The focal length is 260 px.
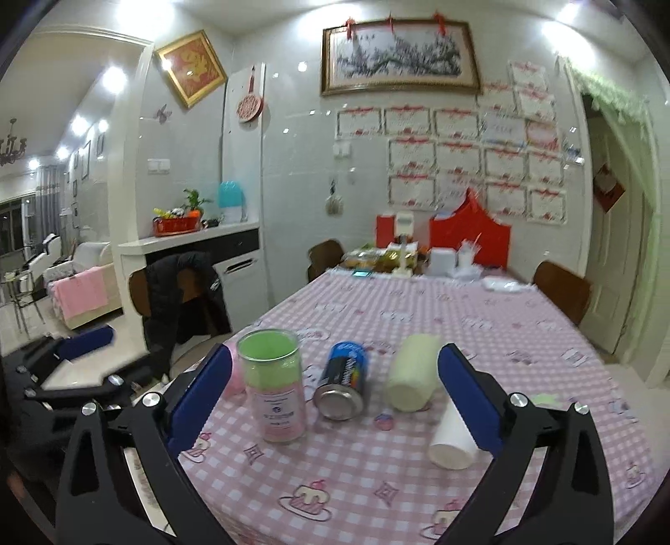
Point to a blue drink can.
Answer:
(342, 384)

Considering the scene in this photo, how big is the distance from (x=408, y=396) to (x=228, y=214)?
1576 mm

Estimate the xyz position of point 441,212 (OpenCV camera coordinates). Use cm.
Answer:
(58.3, -33.0, 128.4)

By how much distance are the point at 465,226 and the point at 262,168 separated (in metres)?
1.284

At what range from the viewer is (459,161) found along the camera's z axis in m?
1.174

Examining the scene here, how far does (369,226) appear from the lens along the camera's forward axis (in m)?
1.443

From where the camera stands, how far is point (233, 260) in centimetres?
145.7

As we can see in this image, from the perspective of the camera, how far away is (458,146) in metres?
1.153

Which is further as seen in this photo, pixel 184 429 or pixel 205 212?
pixel 205 212

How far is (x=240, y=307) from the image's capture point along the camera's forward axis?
154.2cm

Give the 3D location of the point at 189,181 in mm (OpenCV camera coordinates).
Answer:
(-920, -589, 1395)

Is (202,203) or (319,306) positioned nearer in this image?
(319,306)

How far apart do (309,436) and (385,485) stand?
0.115 m

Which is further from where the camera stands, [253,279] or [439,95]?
[253,279]

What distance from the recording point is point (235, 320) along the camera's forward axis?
1.503 meters

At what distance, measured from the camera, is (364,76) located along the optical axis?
3.910 feet

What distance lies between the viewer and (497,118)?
1018 mm

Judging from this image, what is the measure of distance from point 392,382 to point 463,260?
803 mm
